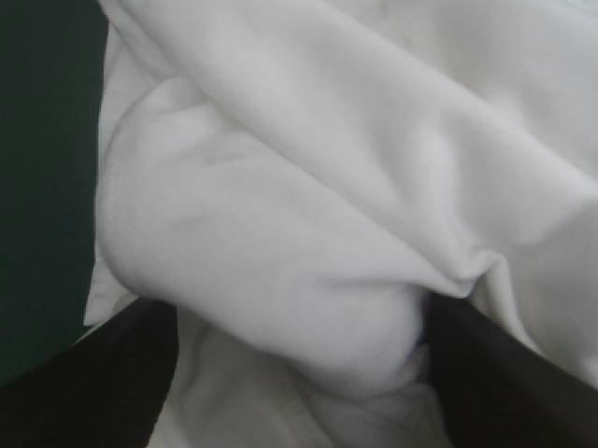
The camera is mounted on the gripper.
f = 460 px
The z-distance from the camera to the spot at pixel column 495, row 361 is nine centimetres.
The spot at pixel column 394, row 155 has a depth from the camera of eleven centimetres.
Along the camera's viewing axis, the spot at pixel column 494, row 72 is eleven centimetres out.
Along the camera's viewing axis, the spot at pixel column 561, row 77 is eleven centimetres out.
